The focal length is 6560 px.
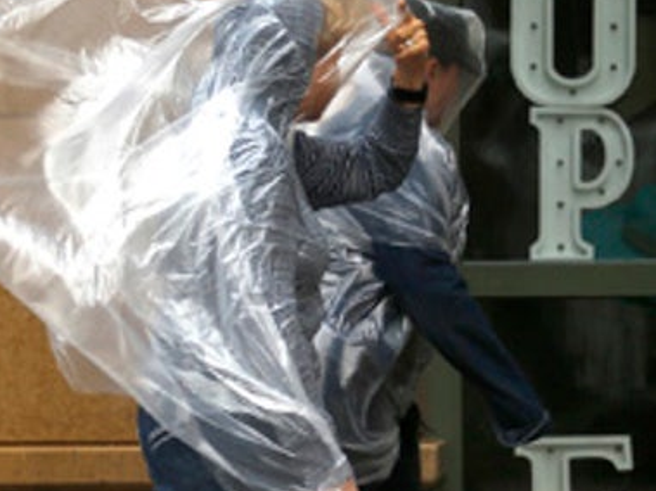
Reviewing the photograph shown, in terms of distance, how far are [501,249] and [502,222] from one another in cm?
7

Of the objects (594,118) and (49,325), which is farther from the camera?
(594,118)

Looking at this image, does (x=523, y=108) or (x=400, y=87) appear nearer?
(x=400, y=87)

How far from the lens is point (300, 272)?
12682 millimetres

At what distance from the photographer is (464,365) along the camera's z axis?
537 inches

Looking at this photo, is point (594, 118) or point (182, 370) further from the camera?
point (594, 118)

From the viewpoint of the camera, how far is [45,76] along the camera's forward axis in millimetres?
13505

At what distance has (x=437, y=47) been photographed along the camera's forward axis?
1366 centimetres

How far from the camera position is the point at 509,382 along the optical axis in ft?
44.6

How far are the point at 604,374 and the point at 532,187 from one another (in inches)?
20.0

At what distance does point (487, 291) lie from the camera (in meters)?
16.5

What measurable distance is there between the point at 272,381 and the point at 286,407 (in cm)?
7

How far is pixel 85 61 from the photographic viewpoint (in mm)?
13502

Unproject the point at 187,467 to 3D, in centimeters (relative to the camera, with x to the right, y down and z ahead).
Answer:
(-27, 43, 1270)

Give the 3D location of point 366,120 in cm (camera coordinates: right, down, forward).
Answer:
(8, -26, 1357)

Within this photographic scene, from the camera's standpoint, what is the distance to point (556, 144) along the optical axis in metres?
16.6

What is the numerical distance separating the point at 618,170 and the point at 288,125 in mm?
4033

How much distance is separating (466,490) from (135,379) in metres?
3.97

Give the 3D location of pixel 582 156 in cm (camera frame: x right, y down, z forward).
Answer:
(64, -22, 1660)

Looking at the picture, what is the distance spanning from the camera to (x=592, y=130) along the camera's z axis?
1661 centimetres

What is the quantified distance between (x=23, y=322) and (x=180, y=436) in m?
2.92
